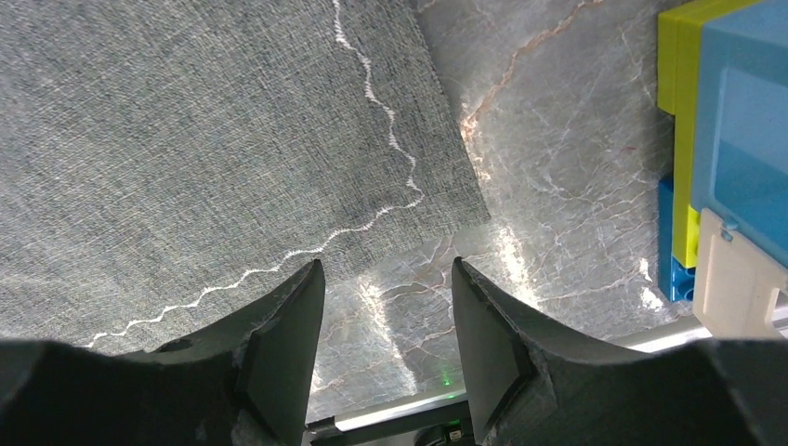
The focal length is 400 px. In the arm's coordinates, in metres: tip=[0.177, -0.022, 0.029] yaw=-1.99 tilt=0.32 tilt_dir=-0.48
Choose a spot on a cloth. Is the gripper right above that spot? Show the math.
Cloth: pixel (230, 143)
Where the gripper would land: (387, 233)
Error right in the picture ~ -0.057 m
Error up in the picture ~ 0.040 m
Picture right, in the arm's axes = (cos(yaw), sin(yaw)) = (cos(-1.99), sin(-1.99)) = (-0.407, -0.913)
Picture up, in the arm's axes = (-sin(yaw), cos(yaw)) = (0.913, -0.407)
Move = error right * picture right + error up * picture up = -0.057 * (-0.407, -0.913) + 0.040 * (0.913, -0.407) = (0.060, 0.036) m
Goal = tip + move = (0.177, -0.022) + (0.060, 0.036) = (0.237, 0.014) m
Distance to move = sqrt(0.060**2 + 0.036**2) = 0.070 m
Lined up (within 0.02 m)? 0.070 >= 0.02, so no
